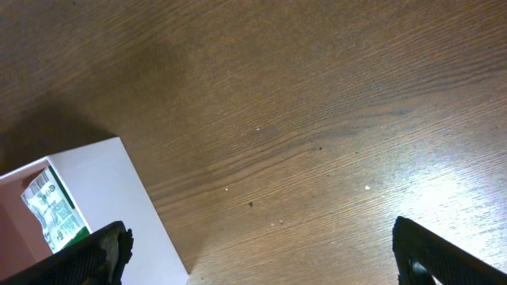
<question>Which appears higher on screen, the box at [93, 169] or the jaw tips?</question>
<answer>the box at [93, 169]</answer>
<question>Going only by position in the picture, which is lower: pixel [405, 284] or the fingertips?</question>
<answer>pixel [405, 284]</answer>
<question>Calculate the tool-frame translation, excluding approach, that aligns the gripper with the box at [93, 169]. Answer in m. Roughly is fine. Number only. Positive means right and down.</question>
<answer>-0.15, 0.05</answer>
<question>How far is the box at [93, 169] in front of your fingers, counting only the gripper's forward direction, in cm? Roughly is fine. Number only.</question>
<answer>13</answer>
